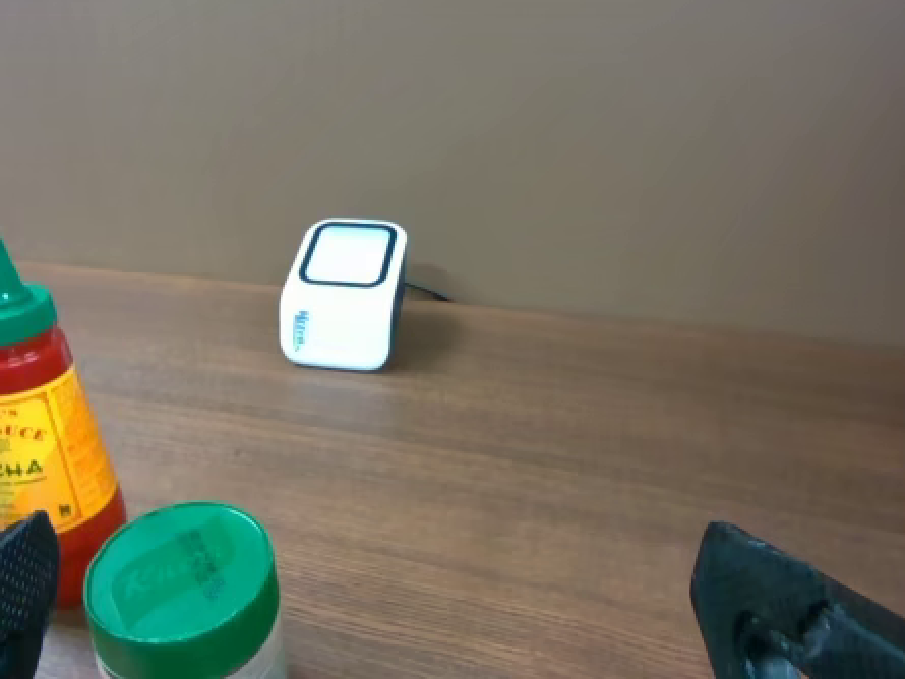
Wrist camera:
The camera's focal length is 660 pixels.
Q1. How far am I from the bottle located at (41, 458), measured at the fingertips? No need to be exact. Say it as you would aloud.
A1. Twenty-four centimetres

